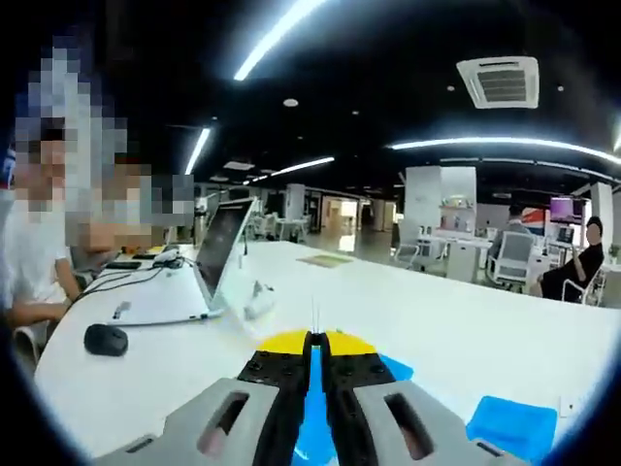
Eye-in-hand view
Operator: So how far away from us is the spot at column 149, row 294 in this picture? (Unit: mm)
Robot: 369 millimeters
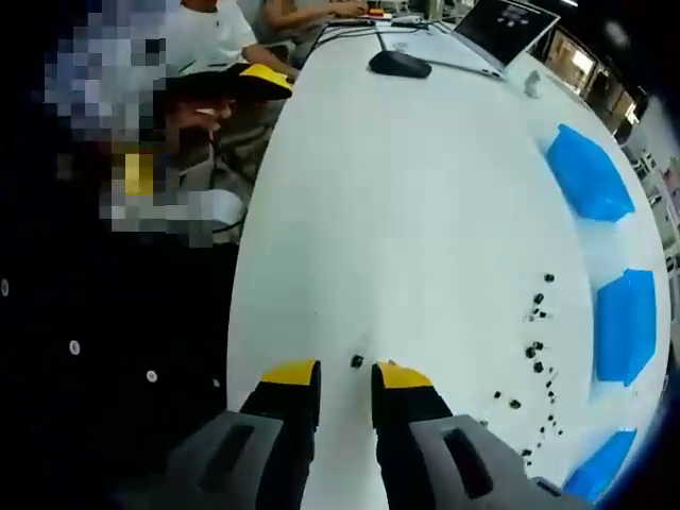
Operator: So how far away from us is the spot at column 291, row 175 in this picture? (Unit: mm)
Robot: 189 millimeters
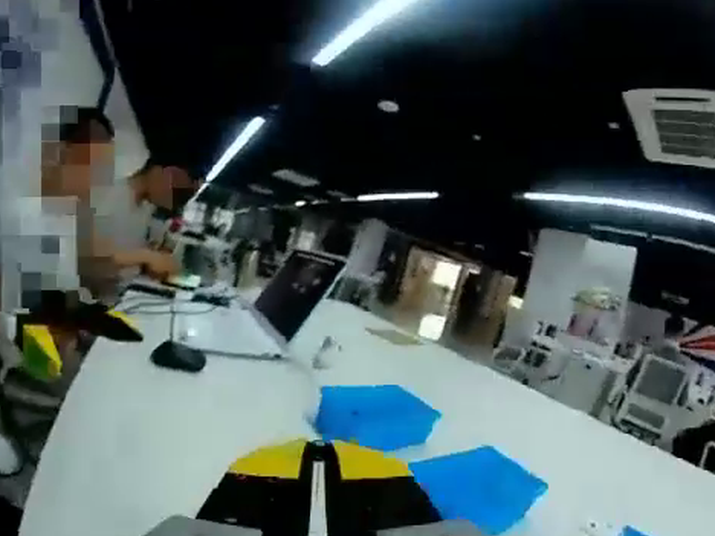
Operator: So how far away from us is the spot at column 385, row 278 in this picture? (Unit: mm)
Robot: 5038 millimeters
